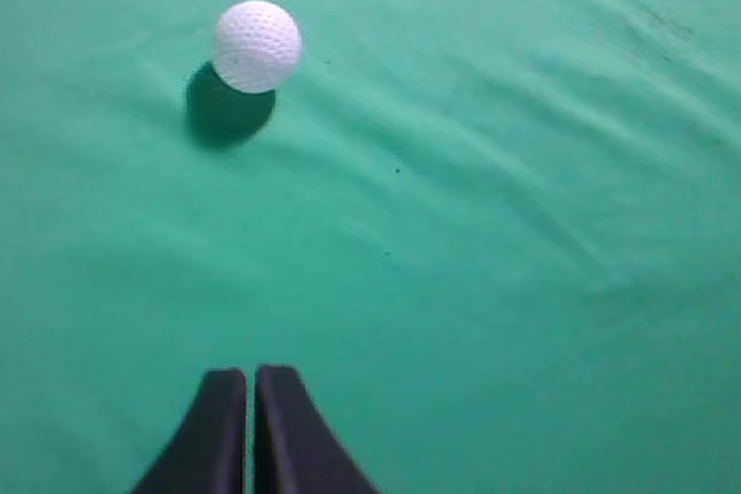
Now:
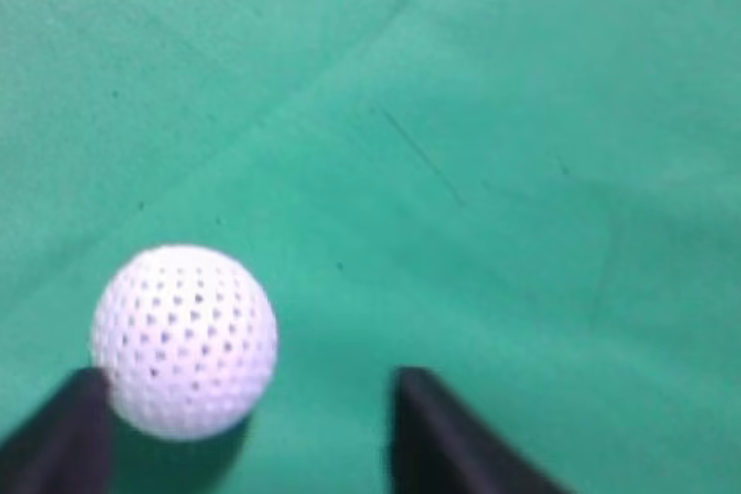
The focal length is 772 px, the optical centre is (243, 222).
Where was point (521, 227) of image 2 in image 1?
[420, 76]
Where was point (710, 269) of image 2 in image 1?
[514, 117]
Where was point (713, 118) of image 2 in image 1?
[520, 52]
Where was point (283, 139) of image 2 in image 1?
[305, 11]
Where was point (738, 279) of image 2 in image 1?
[528, 124]
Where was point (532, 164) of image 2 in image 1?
[429, 51]
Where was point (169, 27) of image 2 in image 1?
out of view
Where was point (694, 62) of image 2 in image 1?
[513, 27]
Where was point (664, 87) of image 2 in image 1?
[497, 34]
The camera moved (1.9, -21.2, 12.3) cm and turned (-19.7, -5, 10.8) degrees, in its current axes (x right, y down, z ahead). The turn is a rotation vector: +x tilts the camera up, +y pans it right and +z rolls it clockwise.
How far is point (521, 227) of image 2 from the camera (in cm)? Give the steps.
In image 1: (420, 76)
Lens distortion: small
With the camera's turn undone = (420, 76) rotated by (19.7, 5, -10.8) degrees = (461, -284)
Parallax in y = -284 − 227 = -511 px
Pixels from centre = -284 − 222 = -506 px
Depth = (focal length × move down − pixels from centre × move ahead) ÷ parallax = (772 × (-21.2) − (-506) × 12.3) ÷ (-511) = (-16366.4 − (-6223.8)) ÷ (-511) = -10142.6 ÷ (-511) = 19.8 cm
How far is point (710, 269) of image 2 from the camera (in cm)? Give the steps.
In image 1: (514, 117)
Lens distortion: small
With the camera's turn undone = (514, 117) rotated by (19.7, 5, -10.8) degrees = (578, -256)
Parallax in y = -256 − 269 = -525 px
Pixels from centre = -256 − 222 = -478 px
Depth = (focal length × move down − pixels from centre × move ahead) ÷ parallax = (772 × (-21.2) − (-478) × 12.3) ÷ (-525) = (-16366.4 − (-5879.4)) ÷ (-525) = -10487 ÷ (-525) = 20.0 cm
